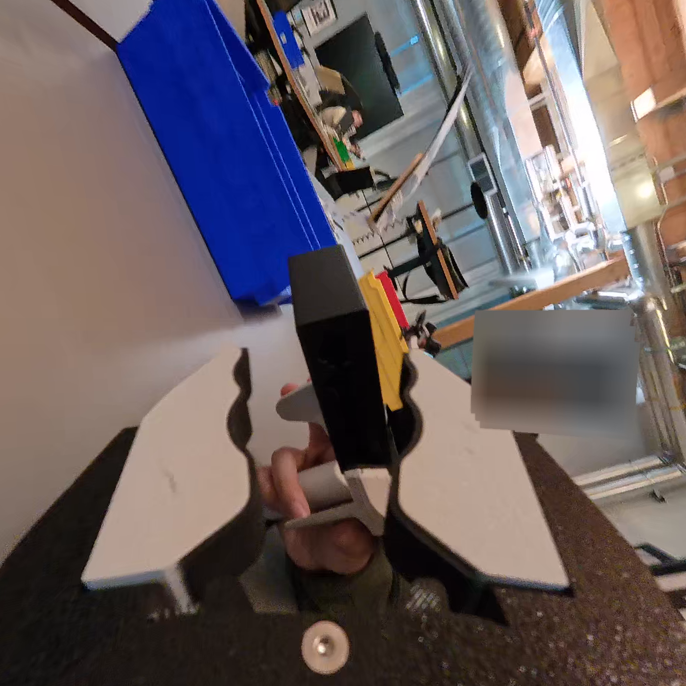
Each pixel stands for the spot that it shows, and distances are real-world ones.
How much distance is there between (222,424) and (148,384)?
0.18m

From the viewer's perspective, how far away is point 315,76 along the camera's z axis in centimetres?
351.8

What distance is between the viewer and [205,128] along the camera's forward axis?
0.39 m

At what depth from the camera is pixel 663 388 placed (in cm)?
329.8

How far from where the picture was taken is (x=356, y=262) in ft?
5.82

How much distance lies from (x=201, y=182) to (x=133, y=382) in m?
0.25

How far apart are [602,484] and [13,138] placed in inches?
178.96

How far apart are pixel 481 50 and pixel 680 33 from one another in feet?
8.42

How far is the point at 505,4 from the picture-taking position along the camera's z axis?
550.2 centimetres

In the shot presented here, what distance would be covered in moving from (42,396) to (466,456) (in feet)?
0.62

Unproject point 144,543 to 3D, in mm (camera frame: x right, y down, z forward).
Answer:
(-34, 34, 60)

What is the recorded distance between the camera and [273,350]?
0.46 m

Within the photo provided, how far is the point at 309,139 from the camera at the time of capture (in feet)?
13.05

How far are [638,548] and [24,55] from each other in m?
1.50

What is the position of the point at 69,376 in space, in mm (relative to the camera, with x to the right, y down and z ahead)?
(-141, 19, 189)

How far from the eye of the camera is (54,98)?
0.28 meters

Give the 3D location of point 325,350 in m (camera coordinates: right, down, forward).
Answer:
(-0.007, 0.004, 0.132)

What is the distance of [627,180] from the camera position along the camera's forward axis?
10.675ft
